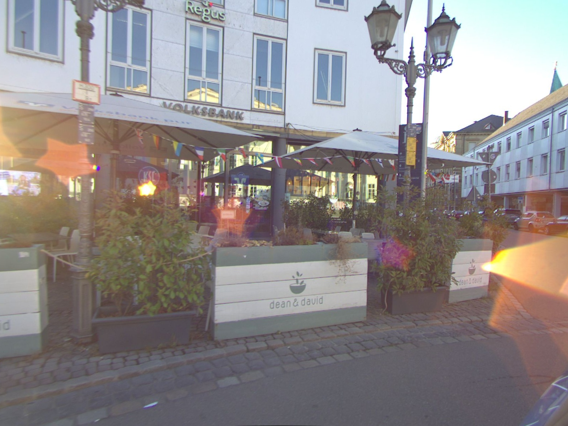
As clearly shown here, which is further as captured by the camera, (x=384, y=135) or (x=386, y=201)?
(x=384, y=135)

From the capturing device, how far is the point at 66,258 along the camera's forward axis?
11.1 feet

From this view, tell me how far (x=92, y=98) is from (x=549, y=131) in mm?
45971

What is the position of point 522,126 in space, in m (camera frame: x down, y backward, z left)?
(-10.11, -43.26, -29.12)

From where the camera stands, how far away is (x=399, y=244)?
480 cm

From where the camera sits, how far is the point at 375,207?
1043 centimetres

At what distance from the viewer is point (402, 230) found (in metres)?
5.13

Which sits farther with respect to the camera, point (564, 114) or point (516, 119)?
point (516, 119)

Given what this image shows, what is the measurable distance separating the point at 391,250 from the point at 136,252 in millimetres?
3321

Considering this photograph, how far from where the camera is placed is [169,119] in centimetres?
529

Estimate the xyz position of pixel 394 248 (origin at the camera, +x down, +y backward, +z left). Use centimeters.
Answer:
(47, -489, -153)

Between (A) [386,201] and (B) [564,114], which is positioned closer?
(A) [386,201]

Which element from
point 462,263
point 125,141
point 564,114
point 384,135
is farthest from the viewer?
point 564,114

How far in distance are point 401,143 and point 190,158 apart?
5593mm

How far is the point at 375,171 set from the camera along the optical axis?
11899mm

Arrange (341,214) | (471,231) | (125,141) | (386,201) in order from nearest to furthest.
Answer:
(386,201) < (471,231) < (125,141) < (341,214)

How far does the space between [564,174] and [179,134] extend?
128 feet

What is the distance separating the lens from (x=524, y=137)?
4226 cm

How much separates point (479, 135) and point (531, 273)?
75.4 meters

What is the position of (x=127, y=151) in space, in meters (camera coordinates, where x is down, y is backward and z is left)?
(-1.47, -8.71, 3.89)

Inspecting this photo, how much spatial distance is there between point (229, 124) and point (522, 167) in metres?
48.8

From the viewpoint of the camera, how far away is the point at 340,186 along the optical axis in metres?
57.2

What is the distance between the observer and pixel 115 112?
4973 mm
